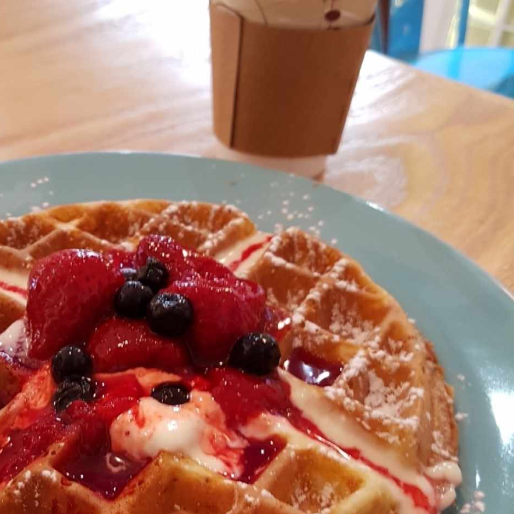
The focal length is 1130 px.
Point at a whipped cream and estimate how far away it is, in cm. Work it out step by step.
Position in the image: (180, 432)
Opposite edges: (113, 422), (246, 443)
Apparent size = √((246 - 113)² + (443 - 422)²) = 135 px
Physical size ≈ 3.7 cm
Depth = focal length × physical size / apparent size = 1130 × 3.7 / 135 = 31.0 cm
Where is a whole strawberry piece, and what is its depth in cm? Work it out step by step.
Position in the image: (68, 298)
Opposite edges: (29, 353), (100, 254)
Apparent size = √((100 - 29)² + (353 - 254)²) = 122 px
Physical size ≈ 3.5 cm
Depth = focal length × physical size / apparent size = 1130 × 3.5 / 122 = 32.4 cm
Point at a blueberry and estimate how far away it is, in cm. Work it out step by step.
Position in the image: (255, 353)
Opposite edges: (229, 355), (280, 352)
Apparent size = √((280 - 229)² + (355 - 352)²) = 51 px
Physical size ≈ 1.4 cm
Depth = focal length × physical size / apparent size = 1130 × 1.4 / 51 = 31.0 cm
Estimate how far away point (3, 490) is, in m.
0.303
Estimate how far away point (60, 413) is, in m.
0.316
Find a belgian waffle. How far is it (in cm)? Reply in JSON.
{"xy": [175, 500], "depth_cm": 30.7}
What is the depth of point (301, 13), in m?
0.419
